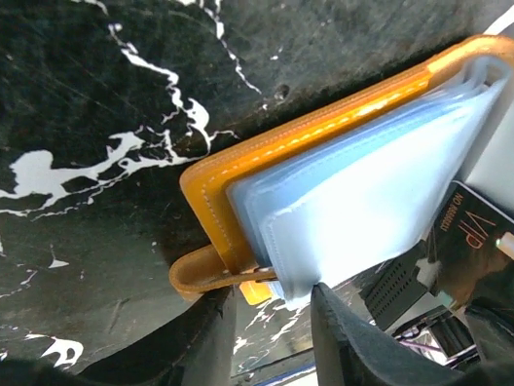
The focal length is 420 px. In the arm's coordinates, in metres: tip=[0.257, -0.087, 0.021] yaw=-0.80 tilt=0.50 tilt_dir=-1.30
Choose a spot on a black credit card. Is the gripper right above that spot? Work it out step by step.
Black credit card: at (490, 262)
Spot straight below the gripper: (270, 288)
Error right in the picture ~ 0.071 m
Error up in the picture ~ 0.010 m
Picture right, in the arm's axes = (cos(yaw), sin(yaw)) = (cos(-0.80), sin(-0.80)) = (0.697, -0.717)
Picture up, in the arm's axes = (-sin(yaw), cos(yaw)) = (0.717, 0.697)
Move = error right * picture right + error up * picture up = 0.071 * (0.697, -0.717) + 0.010 * (0.717, 0.697) = (0.057, -0.044) m
New position = tip + move = (0.257, -0.087) + (0.057, -0.044) = (0.314, -0.131) m
Distance to move = sqrt(0.057**2 + (-0.044)**2) = 0.072 m
Lined up (within 0.02 m)? 0.072 >= 0.02, so no
